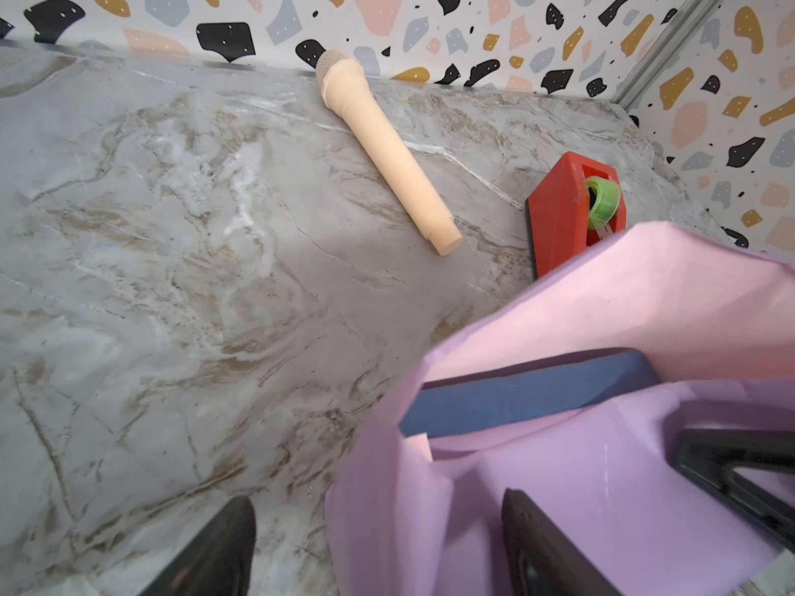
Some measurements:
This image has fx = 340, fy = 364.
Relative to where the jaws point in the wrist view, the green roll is two inches up.
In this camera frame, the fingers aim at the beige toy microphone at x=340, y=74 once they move up.
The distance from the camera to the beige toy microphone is thirteen inches.
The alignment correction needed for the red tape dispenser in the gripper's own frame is seven inches to the right and one inch up.
